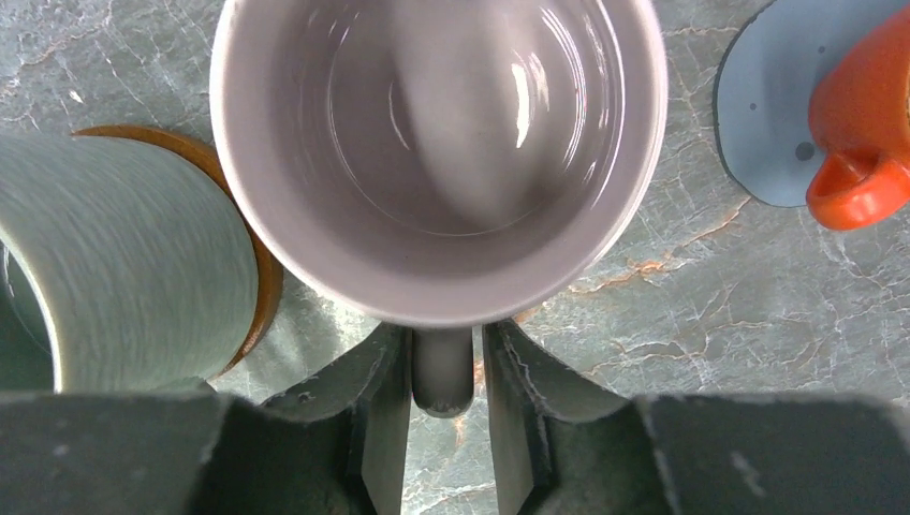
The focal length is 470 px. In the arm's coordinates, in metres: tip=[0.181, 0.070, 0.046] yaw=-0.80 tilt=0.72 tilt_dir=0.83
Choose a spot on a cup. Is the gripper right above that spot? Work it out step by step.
Cup: at (857, 192)
Going straight down, the gripper lands at: (447, 311)
Error right in the picture: about 0.115 m
Error up in the picture: about 0.038 m
Picture right, in the arm's axes = (cos(yaw), sin(yaw)) = (cos(-0.80), sin(-0.80)) = (0.697, -0.717)
Picture up, in the arm's axes = (-sin(yaw), cos(yaw)) = (0.717, 0.697)
Move = error right * picture right + error up * picture up = 0.115 * (0.697, -0.717) + 0.038 * (0.717, 0.697) = (0.107, -0.056) m
Goal = tip + move = (0.181, 0.070) + (0.107, -0.056) = (0.288, 0.014) m
Distance to move = sqrt(0.107^2 + (-0.056)^2) = 0.121 m
Lined up (within 0.02 m)? 0.121 >= 0.02, so no
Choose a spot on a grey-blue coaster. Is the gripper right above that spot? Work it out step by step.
Grey-blue coaster: at (797, 38)
Going straight down, the gripper lands at: (447, 311)
Error right in the picture: about 0.125 m
Error up in the picture: about 0.092 m
Picture right, in the arm's axes = (cos(yaw), sin(yaw)) = (cos(-0.80), sin(-0.80)) = (0.697, -0.717)
Picture up, in the arm's axes = (-sin(yaw), cos(yaw)) = (0.717, 0.697)
Move = error right * picture right + error up * picture up = 0.125 * (0.697, -0.717) + 0.092 * (0.717, 0.697) = (0.153, -0.026) m
Goal = tip + move = (0.181, 0.070) + (0.153, -0.026) = (0.334, 0.044) m
Distance to move = sqrt(0.153^2 + (-0.026)^2) = 0.155 m
Lined up (within 0.02 m)? 0.155 >= 0.02, so no
